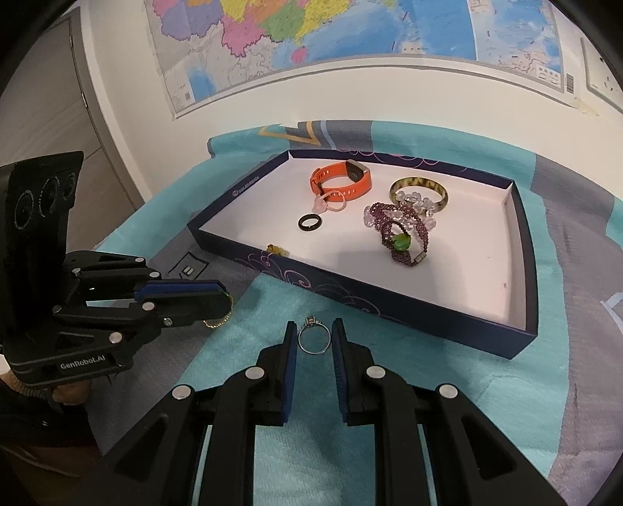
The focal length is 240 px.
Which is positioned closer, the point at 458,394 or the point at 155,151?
the point at 458,394

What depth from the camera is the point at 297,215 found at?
9.32 inches

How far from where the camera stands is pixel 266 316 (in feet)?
0.54

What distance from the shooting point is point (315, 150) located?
291 millimetres

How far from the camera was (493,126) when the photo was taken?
0.21 metres

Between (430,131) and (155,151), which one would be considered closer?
(430,131)

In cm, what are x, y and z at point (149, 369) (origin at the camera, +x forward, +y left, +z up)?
(14.7, 13.1, -8.0)

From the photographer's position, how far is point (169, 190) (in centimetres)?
41.1

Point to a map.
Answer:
(312, 39)

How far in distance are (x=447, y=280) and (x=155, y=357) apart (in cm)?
23.3

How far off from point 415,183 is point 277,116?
12.71 inches

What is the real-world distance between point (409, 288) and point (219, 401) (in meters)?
0.14

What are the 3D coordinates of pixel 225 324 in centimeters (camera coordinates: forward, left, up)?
(16.6, 6.5, -4.1)

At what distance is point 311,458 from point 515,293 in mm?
169

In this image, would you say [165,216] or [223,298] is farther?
[165,216]

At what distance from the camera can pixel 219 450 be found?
0.04 metres

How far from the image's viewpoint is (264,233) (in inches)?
9.02

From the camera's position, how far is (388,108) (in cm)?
28.7

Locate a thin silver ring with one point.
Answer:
(314, 339)
